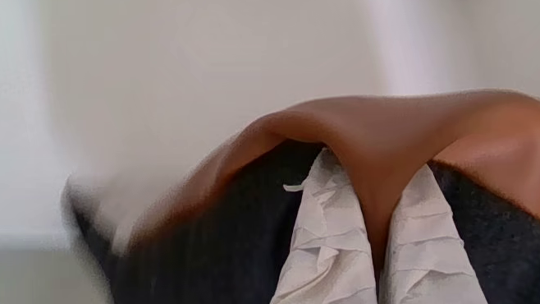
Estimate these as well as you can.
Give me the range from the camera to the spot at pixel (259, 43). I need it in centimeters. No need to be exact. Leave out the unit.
66
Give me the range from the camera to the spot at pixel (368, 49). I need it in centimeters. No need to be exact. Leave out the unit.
75
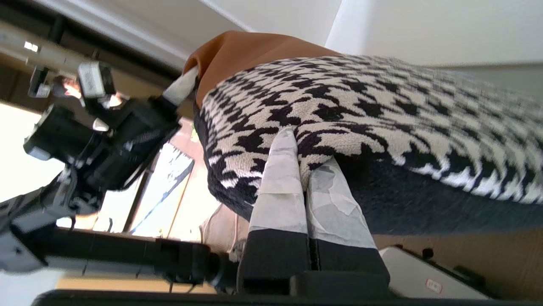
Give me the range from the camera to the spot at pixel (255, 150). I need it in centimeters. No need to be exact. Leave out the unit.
15
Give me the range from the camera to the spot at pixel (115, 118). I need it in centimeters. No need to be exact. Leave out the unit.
38
